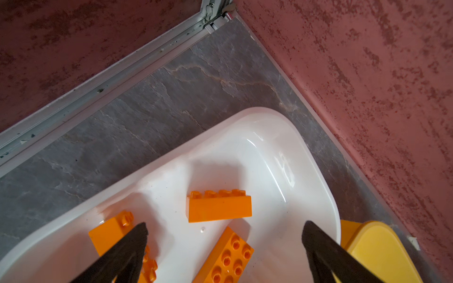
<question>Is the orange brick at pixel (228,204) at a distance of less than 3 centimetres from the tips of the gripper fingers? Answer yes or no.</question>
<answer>no</answer>
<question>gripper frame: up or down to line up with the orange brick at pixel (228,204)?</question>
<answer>down</answer>
